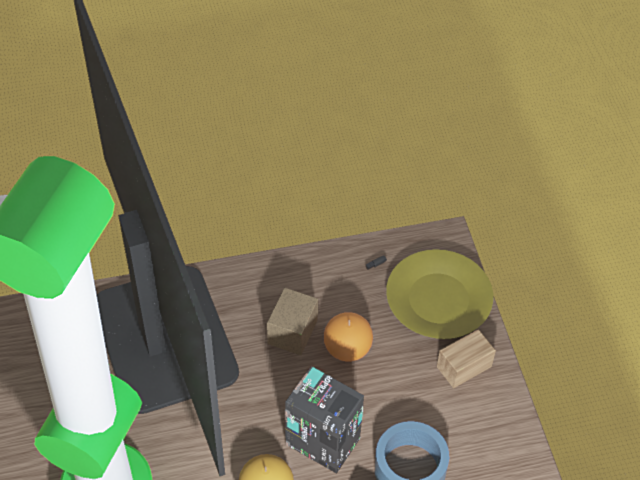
Q: What's the camera depth reading for the block @ (x=465, y=358)? Roughly is fine.
A: 1.7 metres
Q: Camera distance of the box @ (x=323, y=419)? Roughly is fine.
A: 1.6 metres
Q: From where this photo was taken, how far away is the monitor @ (x=154, y=279)? Roughly is fine.
A: 1.6 metres
Q: Depth check: which is nearer the camera, the point at (x=333, y=446) or the point at (x=551, y=440)?
A: the point at (x=333, y=446)
Q: Which has the larger distance to the camera, the point at (x=462, y=204) or the point at (x=435, y=295)?
A: the point at (x=462, y=204)
